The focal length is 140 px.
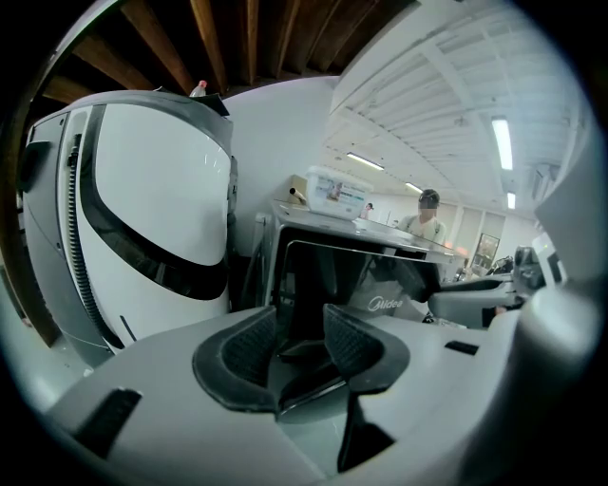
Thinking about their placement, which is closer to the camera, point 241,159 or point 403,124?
point 241,159

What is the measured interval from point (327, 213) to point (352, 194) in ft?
0.245

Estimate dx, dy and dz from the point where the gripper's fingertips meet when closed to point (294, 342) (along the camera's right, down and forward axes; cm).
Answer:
(-1.6, 4.9, 1.6)

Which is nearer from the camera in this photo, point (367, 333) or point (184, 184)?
point (367, 333)

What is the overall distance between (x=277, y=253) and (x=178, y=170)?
0.252 meters

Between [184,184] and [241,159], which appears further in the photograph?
[241,159]

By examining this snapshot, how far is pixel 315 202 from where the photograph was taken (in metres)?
0.309

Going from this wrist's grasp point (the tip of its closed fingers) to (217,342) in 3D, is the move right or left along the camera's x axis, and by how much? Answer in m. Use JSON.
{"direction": "left", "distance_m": 0.050}

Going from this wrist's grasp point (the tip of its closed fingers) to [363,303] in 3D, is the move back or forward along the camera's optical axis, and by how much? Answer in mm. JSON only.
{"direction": "forward", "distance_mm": 19}

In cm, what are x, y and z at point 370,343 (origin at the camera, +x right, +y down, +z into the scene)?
(3.6, 5.4, 6.1)

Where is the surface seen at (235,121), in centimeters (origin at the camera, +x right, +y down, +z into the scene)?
(-63.8, -112.5, 105.1)

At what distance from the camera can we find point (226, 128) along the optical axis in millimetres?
297

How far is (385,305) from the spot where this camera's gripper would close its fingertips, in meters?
0.088

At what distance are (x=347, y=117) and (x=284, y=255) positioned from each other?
3116 millimetres

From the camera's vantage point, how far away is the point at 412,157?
8.656ft

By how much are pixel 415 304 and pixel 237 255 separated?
1647mm

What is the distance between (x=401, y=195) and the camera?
5.332m

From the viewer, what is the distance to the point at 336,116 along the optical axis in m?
2.125

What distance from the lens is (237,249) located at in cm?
152.6

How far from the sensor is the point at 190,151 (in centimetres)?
19.9

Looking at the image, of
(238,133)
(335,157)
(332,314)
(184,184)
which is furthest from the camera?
(335,157)

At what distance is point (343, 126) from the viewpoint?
95.24 inches

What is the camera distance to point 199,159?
220 millimetres

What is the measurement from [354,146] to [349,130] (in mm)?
696

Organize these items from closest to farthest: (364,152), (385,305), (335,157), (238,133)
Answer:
1. (385,305)
2. (238,133)
3. (364,152)
4. (335,157)

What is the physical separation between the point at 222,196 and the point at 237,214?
3.832ft

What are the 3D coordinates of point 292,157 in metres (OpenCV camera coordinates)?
(-0.111, -0.889, 1.397)
